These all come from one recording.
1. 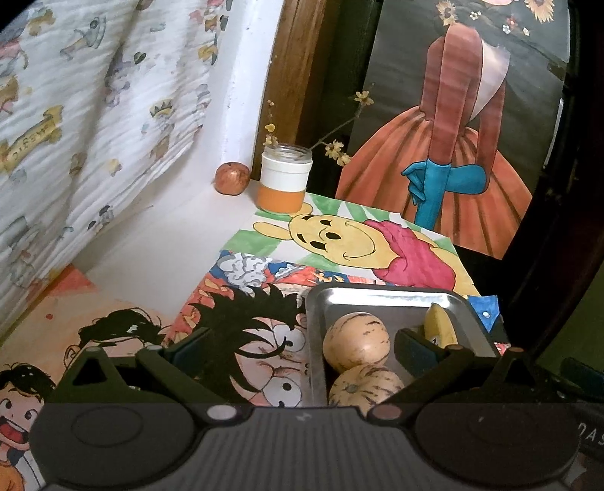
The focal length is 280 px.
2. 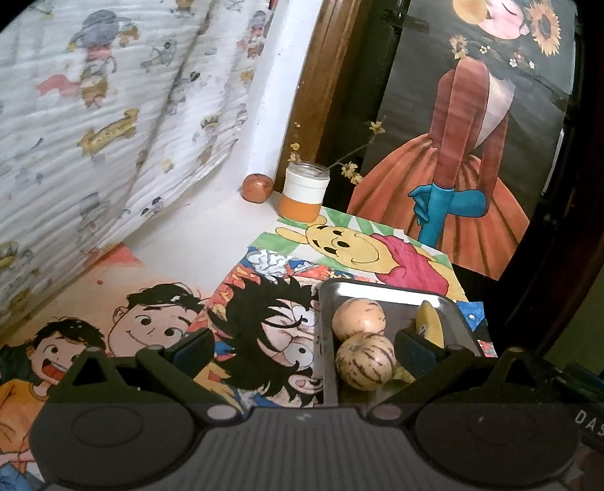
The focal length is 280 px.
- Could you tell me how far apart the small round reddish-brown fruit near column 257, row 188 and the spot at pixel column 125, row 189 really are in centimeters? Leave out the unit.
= 32.4
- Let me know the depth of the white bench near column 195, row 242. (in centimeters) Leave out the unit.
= 37.7
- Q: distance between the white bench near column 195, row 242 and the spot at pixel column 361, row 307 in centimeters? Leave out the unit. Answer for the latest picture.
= 24.5
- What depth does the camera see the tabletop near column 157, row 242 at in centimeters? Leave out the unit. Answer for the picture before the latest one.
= 32.3
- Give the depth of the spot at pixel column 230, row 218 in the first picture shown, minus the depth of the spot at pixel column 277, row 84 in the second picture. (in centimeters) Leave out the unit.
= -11.4
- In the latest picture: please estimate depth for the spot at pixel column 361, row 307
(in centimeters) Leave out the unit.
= 25.9
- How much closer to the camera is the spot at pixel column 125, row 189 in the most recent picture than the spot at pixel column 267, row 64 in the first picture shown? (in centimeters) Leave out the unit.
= 20.4
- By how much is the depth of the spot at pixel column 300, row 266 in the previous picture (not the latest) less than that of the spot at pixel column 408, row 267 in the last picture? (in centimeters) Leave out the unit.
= 15.1
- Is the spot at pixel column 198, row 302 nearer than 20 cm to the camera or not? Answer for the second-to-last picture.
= no
